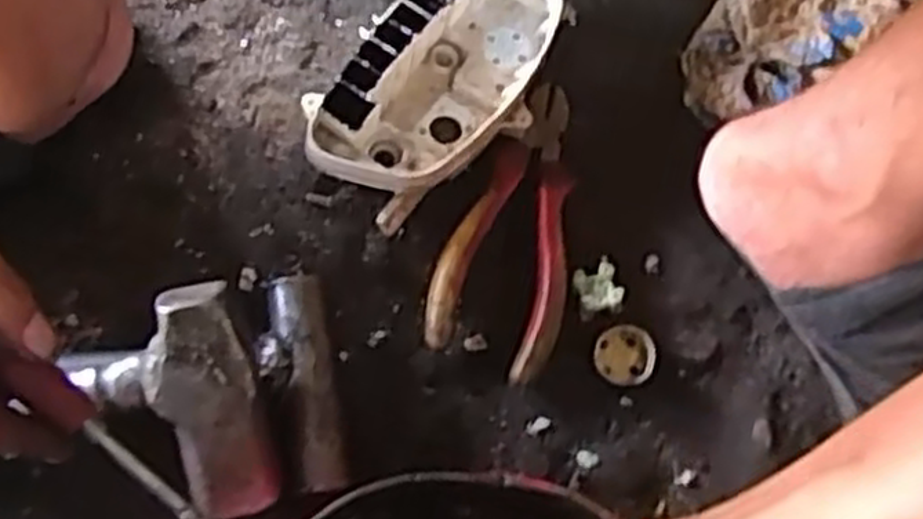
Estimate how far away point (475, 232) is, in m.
0.55
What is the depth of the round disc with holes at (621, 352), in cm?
54.0
